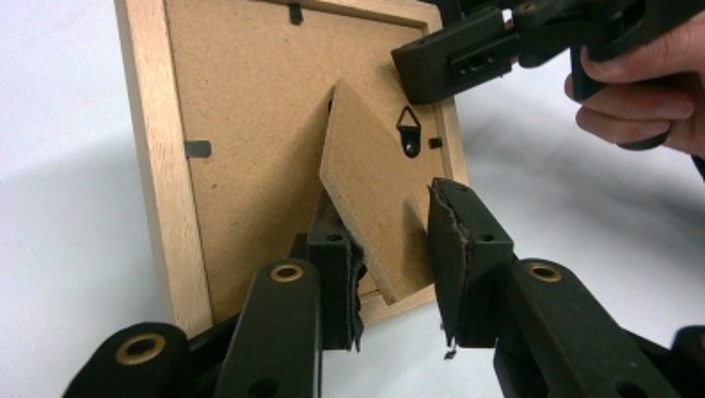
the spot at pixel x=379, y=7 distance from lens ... 15 centimeters
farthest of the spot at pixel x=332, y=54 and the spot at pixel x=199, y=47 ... the spot at pixel x=332, y=54
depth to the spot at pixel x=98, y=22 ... 25 centimeters
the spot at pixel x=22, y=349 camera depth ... 13 centimeters
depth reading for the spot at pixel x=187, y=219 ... 9 centimeters
